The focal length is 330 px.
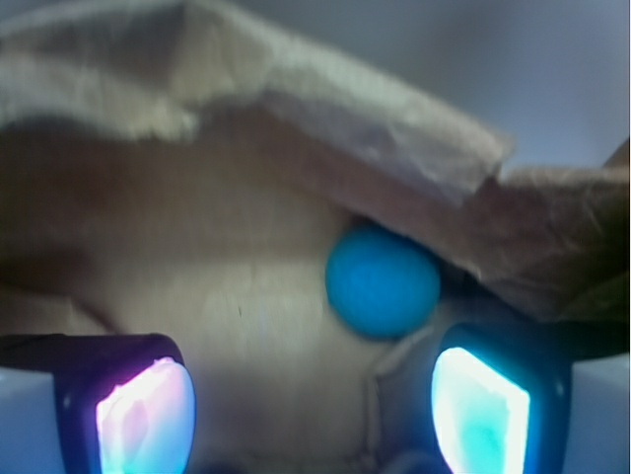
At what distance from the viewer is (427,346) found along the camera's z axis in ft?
0.42

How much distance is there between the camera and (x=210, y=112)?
0.216ft

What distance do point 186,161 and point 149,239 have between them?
43mm

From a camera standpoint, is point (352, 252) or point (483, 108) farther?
point (483, 108)

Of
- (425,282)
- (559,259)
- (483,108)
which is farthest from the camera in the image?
(483,108)

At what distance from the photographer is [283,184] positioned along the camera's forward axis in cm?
11.7

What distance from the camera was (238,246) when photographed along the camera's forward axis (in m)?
0.13

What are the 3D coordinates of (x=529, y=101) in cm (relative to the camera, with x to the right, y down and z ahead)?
(12.7, -7.8, 16.9)

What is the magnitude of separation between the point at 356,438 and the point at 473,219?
0.310ft

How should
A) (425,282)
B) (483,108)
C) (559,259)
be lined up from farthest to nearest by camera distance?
(483,108)
(425,282)
(559,259)

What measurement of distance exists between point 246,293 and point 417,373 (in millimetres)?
74

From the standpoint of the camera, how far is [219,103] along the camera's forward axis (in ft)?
0.20

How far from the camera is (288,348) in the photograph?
128 mm

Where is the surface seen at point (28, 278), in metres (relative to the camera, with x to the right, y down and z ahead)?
(-0.112, 0.015, 0.126)

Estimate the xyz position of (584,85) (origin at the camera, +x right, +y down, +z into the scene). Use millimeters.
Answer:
(172, -95, 176)

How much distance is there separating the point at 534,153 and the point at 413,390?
13.4 centimetres

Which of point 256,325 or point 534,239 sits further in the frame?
point 256,325

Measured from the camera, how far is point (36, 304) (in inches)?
4.79

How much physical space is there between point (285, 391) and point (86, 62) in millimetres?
118

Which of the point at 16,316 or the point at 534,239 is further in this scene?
the point at 16,316

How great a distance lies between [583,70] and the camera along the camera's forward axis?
0.589 feet

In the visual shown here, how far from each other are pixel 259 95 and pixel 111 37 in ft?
0.10

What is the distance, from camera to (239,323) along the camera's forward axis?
129mm
